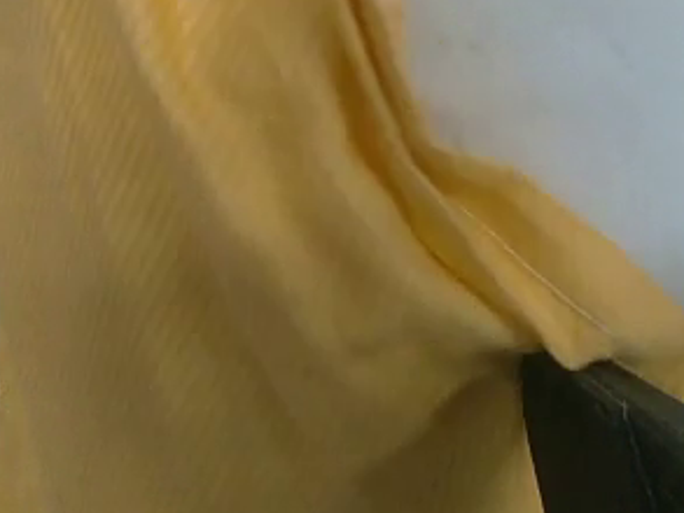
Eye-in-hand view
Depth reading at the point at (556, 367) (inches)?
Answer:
5.1 inches
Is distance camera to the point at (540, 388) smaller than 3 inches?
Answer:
No
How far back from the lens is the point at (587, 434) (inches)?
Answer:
4.7 inches
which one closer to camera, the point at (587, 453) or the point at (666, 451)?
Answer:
The point at (666, 451)
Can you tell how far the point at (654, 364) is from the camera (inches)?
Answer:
5.1 inches
